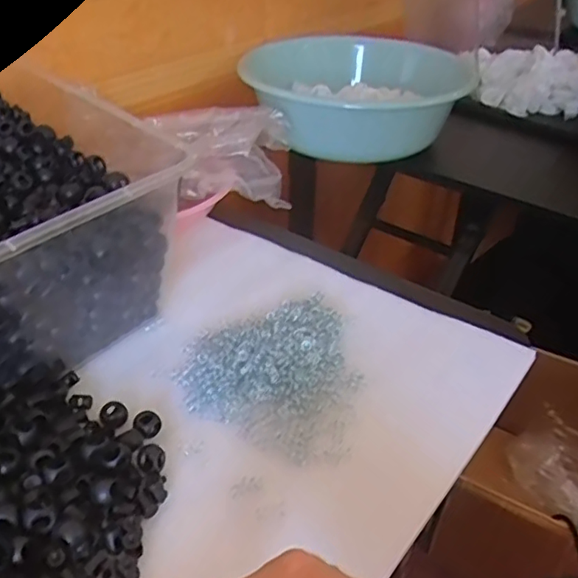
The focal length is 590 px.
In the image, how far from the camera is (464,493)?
1.811ft

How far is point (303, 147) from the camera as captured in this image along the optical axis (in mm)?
770

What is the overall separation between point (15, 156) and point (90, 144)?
155 mm

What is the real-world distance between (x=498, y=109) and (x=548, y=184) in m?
0.142

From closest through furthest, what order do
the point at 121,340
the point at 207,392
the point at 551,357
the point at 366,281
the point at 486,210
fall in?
1. the point at 207,392
2. the point at 121,340
3. the point at 366,281
4. the point at 551,357
5. the point at 486,210

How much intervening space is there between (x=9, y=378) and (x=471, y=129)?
0.771 m

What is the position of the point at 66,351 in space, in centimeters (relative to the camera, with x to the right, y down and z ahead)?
(-15.4, 4.3, 40.9)

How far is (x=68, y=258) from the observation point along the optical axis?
0.362m

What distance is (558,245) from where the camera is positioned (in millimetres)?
856

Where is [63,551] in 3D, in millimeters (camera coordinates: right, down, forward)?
(-117, 136, 304)

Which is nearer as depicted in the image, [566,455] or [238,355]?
[238,355]

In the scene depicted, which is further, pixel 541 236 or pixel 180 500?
pixel 541 236

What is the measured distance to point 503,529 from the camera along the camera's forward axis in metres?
0.546

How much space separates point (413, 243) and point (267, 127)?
35.8 centimetres

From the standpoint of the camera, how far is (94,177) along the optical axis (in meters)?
0.454

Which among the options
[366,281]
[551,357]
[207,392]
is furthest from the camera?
[551,357]

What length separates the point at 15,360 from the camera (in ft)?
1.231

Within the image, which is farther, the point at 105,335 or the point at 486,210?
the point at 486,210

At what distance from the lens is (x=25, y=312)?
35.3 cm

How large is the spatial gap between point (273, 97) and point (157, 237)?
34.9 cm

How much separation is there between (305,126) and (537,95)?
0.353 m

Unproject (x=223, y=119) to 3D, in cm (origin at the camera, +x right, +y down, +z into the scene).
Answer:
(-7.0, -18.2, 63.0)

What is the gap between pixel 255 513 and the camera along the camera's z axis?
1.100ft
